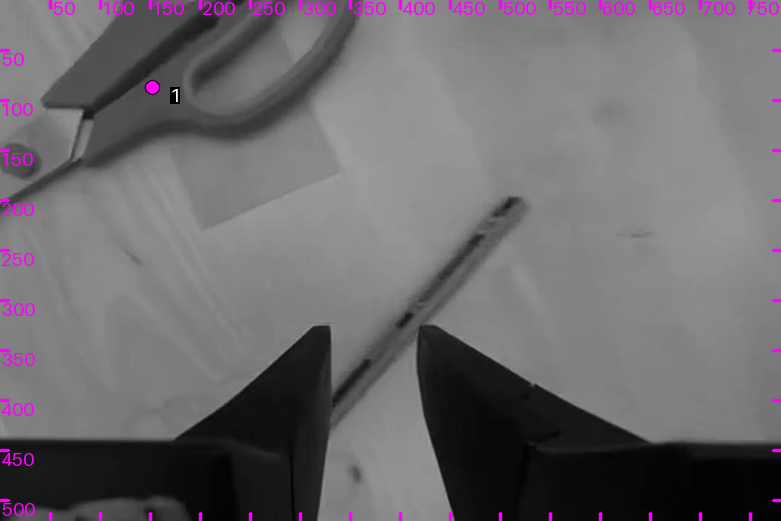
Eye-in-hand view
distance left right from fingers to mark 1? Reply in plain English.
It's 0.062 m left.
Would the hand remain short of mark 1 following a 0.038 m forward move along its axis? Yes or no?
Yes
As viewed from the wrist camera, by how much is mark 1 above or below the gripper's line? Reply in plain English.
Around 0.056 m up, I think.
